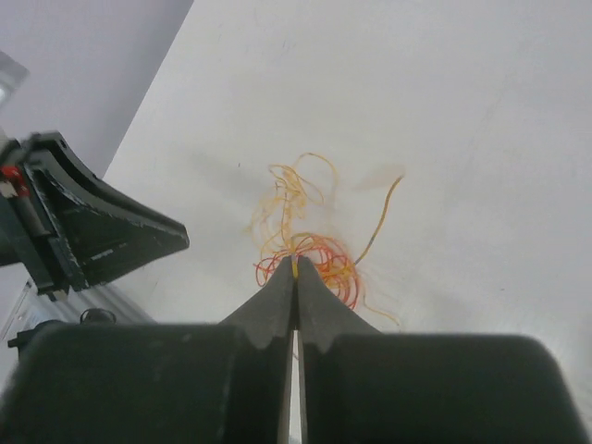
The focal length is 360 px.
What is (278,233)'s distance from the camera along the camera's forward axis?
0.49m

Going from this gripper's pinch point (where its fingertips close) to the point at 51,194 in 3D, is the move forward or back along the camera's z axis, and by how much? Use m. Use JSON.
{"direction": "forward", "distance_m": 0.073}

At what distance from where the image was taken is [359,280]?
42.9 cm

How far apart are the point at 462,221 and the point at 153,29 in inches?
27.06

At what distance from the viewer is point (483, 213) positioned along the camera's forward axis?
389 millimetres

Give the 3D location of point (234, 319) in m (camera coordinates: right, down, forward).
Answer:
(-0.015, 0.022, 0.086)

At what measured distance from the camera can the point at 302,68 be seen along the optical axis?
544 millimetres

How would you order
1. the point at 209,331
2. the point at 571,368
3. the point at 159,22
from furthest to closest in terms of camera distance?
the point at 159,22 → the point at 571,368 → the point at 209,331

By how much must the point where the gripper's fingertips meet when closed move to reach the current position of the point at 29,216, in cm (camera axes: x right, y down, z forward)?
(-16.4, -2.4, 7.1)

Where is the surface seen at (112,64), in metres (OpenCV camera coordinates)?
(-0.351, -0.308, 0.678)

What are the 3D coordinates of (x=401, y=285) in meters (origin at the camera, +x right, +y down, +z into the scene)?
(0.118, 0.066, 0.407)

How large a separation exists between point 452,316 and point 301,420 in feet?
1.16

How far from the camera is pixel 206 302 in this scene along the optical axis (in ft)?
1.69

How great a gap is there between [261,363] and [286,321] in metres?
0.04

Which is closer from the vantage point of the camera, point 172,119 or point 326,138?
point 326,138

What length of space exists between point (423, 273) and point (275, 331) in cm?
35.7

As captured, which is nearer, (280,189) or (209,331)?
(209,331)

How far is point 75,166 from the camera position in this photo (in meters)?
0.25

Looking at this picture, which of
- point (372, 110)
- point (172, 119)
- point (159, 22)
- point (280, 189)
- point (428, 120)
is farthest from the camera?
point (159, 22)

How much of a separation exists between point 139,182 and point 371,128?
418 millimetres

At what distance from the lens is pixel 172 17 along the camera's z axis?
0.73m

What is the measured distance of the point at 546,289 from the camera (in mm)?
349

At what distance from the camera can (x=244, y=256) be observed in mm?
506

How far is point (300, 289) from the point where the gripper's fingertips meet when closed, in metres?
0.04

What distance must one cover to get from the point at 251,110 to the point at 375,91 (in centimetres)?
19.7

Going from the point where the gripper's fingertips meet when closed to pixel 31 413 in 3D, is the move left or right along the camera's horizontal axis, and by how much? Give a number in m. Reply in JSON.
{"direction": "left", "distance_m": 0.020}
